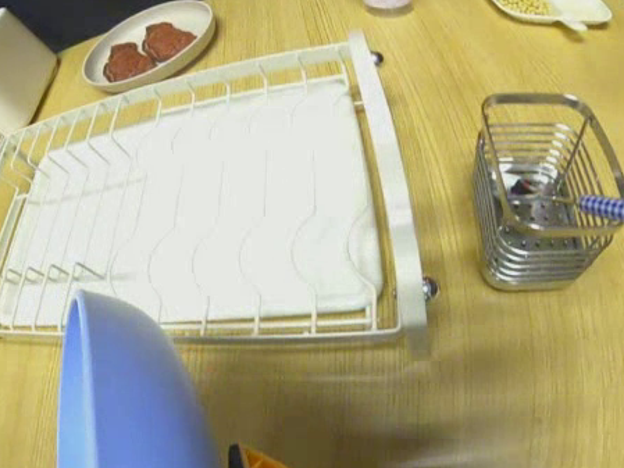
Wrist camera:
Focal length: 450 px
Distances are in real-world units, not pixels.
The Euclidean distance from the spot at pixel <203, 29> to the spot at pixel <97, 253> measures 355 mm.
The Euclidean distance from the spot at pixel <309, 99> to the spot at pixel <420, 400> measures 293 mm.
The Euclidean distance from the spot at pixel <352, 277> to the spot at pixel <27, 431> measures 309 mm.
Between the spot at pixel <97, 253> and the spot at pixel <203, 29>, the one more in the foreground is the spot at pixel <97, 253>.
